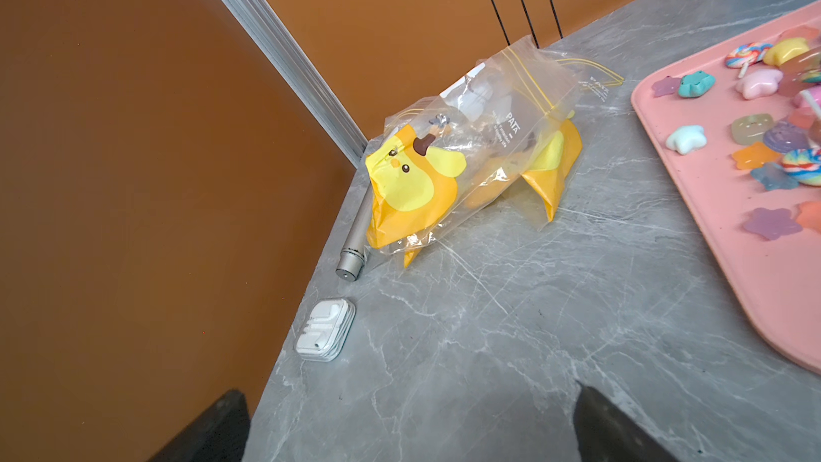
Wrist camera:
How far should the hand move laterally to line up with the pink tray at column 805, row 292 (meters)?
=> Right 0.194 meters
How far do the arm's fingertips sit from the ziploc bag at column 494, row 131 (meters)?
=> 0.225 meters
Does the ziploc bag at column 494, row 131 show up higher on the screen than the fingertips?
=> Yes
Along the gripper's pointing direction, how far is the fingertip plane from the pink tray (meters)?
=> 0.070 meters
